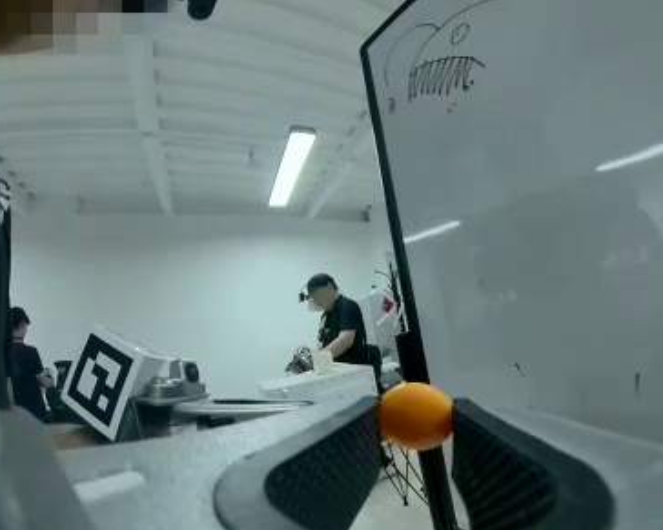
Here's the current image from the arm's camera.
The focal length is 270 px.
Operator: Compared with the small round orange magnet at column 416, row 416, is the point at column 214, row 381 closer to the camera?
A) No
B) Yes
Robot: A
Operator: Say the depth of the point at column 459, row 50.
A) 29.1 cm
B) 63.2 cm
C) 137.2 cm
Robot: A
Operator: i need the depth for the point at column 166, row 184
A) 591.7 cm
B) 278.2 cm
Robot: B
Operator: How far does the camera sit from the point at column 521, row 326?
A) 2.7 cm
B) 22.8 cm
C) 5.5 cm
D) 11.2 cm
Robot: B
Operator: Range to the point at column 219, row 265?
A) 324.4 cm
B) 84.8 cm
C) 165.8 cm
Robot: A
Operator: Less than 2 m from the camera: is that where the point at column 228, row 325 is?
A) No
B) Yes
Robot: A
